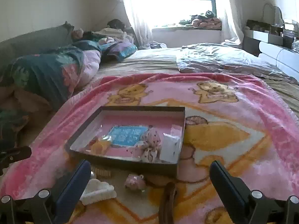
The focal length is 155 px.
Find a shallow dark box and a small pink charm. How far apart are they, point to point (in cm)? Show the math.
Shallow dark box: pixel (124, 161), depth ≈ 31.2 cm
Small pink charm: pixel (135, 181), depth ≈ 27.6 cm
Gap in the image plane ≈ 4.0 cm
Depth gap = 31.2 − 27.6 = 3.6 cm
Distance = √(gap in the image plane² + depth gap²) = √(4.0² + 3.6²) = 5.4 cm
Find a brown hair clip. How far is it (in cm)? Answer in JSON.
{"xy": [168, 213], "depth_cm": 22.2}
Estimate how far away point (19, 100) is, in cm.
53.1
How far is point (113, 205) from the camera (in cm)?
25.7
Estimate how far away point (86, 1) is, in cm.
217.0
